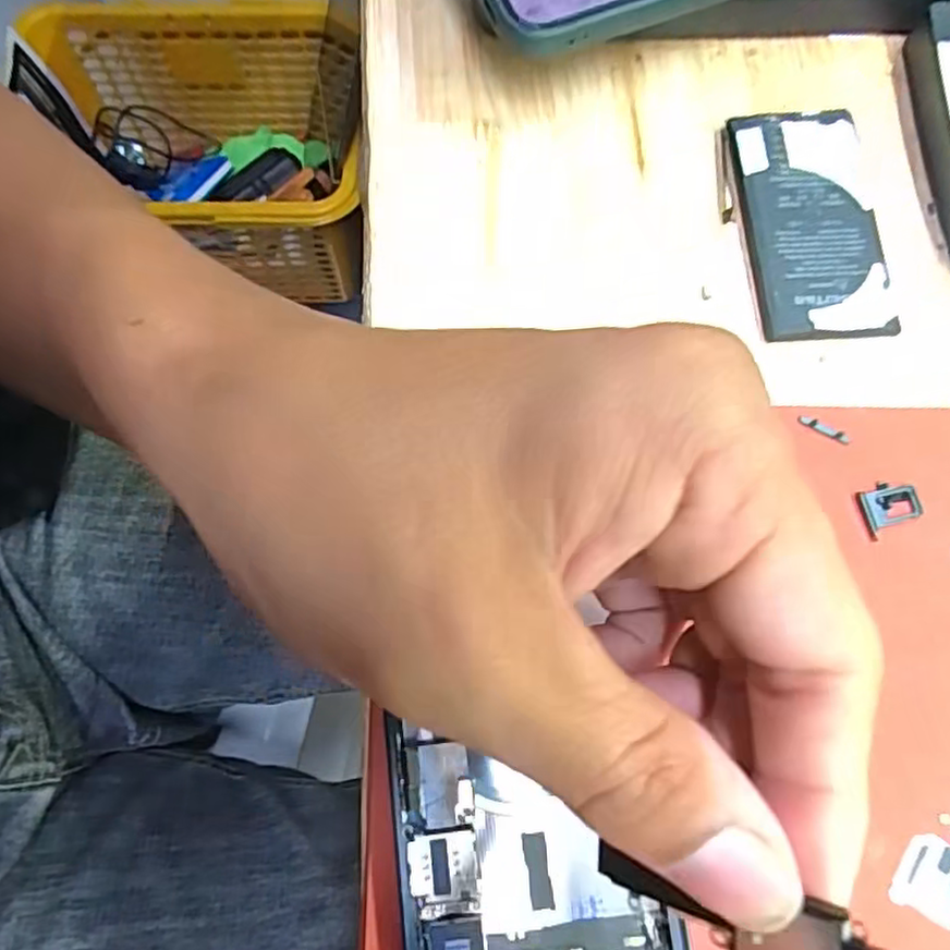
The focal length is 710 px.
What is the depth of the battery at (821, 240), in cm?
24.1
